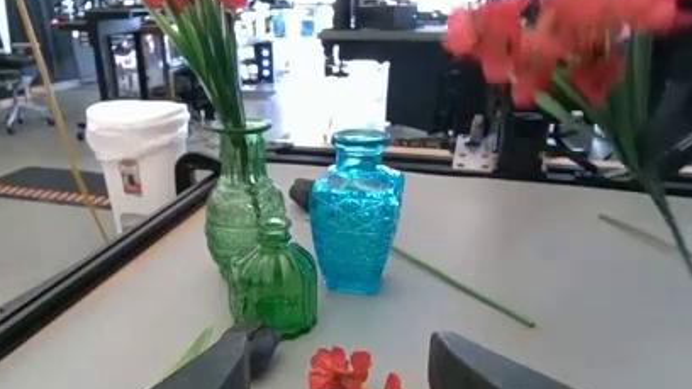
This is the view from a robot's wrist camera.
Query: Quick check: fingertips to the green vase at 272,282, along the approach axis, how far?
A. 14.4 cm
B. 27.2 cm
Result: B
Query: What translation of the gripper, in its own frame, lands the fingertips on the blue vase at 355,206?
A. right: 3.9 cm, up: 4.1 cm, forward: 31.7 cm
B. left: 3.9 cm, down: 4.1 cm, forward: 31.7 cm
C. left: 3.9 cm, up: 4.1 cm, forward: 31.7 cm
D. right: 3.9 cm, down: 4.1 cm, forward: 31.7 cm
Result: D
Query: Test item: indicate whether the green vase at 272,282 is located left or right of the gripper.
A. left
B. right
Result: A
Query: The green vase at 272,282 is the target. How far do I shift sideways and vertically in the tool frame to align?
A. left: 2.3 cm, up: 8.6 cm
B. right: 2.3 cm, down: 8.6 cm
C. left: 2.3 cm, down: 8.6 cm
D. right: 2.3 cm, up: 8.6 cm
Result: C
